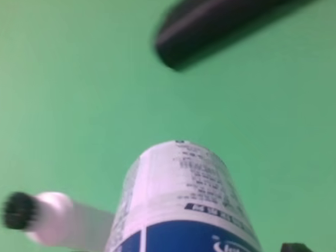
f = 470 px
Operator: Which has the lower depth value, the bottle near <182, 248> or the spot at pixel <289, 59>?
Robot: The bottle near <182, 248>.
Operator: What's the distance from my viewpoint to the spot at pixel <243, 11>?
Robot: Roughly 45 centimeters.
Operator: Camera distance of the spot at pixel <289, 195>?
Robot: Roughly 38 centimeters.
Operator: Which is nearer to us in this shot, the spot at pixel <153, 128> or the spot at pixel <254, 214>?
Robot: The spot at pixel <254, 214>.
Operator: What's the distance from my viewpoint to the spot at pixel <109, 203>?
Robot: Roughly 48 centimeters.
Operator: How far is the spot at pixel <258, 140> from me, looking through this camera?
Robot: Roughly 42 centimeters.
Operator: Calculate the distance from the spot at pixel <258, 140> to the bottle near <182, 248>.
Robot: Roughly 33 centimeters.
